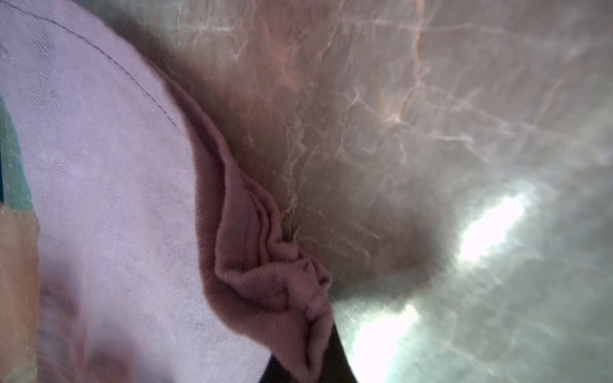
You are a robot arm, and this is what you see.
Give me the depth of the spot at pixel (96, 82).
About 106 mm
the spot at pixel (133, 116) vs the spot at pixel (106, 254), which is further away
The spot at pixel (106, 254)
Does the spot at pixel (407, 238) sit beyond the 190 mm mark from the camera? (Y/N)
N
Give me the range from the camera to the spot at pixel (396, 333).
About 89 mm
What's the distance from my viewpoint to the spot at pixel (530, 127)?
About 61 mm
What's the depth to the spot at pixel (477, 112)?
About 65 mm
What's the distance between the spot at pixel (396, 333) and the spot at pixel (133, 116)?
About 149 mm
need distance the spot at pixel (407, 238) to the spot at pixel (530, 127)
About 47 mm
